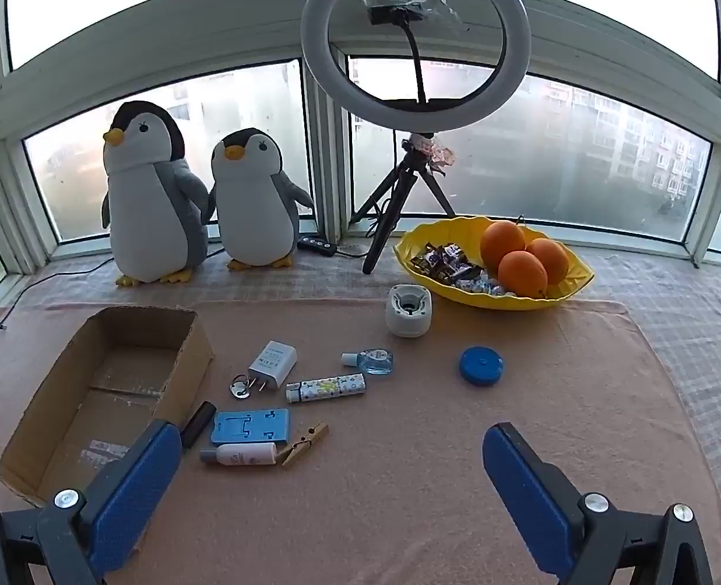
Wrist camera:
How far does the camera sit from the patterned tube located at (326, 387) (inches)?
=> 14.1 in
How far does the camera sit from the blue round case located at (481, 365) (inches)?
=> 14.8 in
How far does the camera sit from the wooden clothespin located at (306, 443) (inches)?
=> 12.0 in
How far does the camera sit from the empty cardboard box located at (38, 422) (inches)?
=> 10.0 in
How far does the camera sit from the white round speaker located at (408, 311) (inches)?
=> 16.4 in
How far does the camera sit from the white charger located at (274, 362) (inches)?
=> 14.5 in
